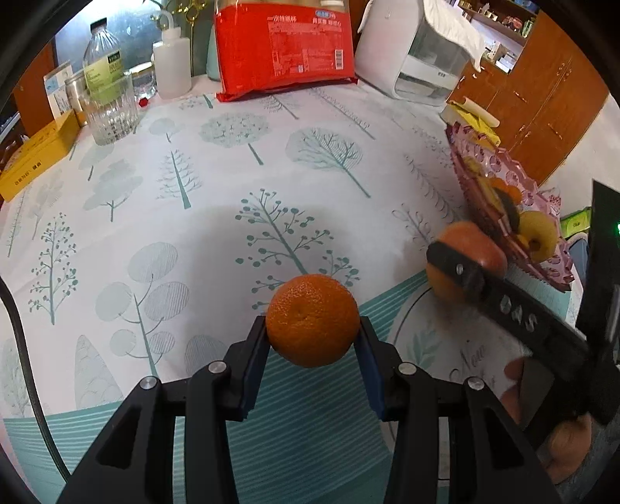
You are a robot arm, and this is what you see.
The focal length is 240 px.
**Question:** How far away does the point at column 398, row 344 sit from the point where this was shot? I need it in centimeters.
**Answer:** ~16.2 cm

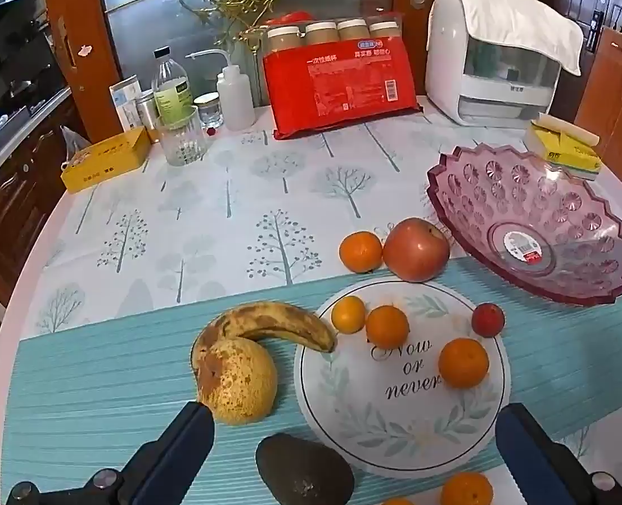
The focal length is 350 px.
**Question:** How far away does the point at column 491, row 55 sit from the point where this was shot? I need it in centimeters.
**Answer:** ~49.8 cm

